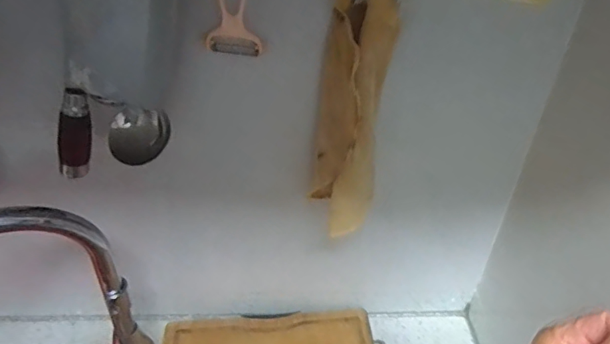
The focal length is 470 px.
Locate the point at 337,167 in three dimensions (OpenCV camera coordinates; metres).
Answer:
(0.039, -0.005, 0.533)

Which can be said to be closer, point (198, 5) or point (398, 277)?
point (198, 5)

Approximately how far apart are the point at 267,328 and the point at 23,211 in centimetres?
40.5

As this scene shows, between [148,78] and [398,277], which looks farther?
[398,277]

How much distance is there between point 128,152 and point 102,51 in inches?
4.32

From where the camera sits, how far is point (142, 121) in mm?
532

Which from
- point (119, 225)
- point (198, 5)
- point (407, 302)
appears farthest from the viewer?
point (407, 302)

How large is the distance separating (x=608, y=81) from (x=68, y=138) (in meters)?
0.61

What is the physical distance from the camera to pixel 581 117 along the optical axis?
1.786 feet

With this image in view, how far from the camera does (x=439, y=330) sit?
0.80 m

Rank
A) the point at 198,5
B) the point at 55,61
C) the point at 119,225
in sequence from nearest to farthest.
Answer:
1. the point at 198,5
2. the point at 55,61
3. the point at 119,225

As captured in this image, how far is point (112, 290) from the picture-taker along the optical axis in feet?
1.91

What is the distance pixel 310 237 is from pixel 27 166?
1.321ft

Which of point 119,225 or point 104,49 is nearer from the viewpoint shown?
point 104,49

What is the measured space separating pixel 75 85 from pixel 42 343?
0.46 m

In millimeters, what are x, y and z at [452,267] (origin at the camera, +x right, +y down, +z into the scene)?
(243, 156, 756)

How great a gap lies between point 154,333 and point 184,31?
50.1 cm

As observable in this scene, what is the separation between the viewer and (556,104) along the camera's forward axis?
1.834 feet

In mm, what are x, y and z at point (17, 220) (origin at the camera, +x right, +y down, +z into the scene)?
(-269, 45, 474)

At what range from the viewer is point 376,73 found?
0.50 meters

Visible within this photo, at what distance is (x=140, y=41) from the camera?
0.51m

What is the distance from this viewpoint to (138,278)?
76.0 cm

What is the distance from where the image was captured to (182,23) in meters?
0.50
